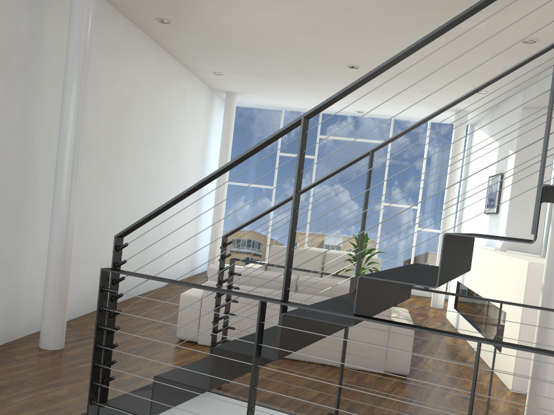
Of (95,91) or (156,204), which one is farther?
(156,204)

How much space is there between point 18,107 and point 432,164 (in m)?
6.03

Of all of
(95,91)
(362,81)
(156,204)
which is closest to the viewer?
(362,81)

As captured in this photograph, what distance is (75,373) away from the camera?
3.08 m

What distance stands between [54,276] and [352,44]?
9.76ft

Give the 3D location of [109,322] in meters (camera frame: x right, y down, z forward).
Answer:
(-0.67, 0.46, 2.27)

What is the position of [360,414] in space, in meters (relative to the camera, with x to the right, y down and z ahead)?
(0.43, 1.07, 2.98)

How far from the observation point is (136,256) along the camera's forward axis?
18.0ft

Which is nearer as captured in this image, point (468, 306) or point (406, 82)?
point (468, 306)

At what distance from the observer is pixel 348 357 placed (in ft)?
12.6

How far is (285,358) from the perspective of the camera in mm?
3898

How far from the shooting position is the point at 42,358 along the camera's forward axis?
3269 mm

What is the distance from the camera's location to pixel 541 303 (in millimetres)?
3116

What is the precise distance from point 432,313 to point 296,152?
121 inches

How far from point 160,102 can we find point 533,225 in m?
4.58

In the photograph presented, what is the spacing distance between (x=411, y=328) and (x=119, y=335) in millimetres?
2762

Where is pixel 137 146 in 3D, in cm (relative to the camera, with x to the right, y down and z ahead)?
(-126, -55, 524)

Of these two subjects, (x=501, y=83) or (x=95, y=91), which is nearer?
(x=95, y=91)

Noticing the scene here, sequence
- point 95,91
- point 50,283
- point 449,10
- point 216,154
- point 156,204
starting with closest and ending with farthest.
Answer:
1. point 50,283
2. point 449,10
3. point 95,91
4. point 156,204
5. point 216,154

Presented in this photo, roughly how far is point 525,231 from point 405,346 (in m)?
2.46

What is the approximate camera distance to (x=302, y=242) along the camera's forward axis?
841cm

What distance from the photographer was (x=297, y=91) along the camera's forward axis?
23.0 feet

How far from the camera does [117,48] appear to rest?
15.2ft
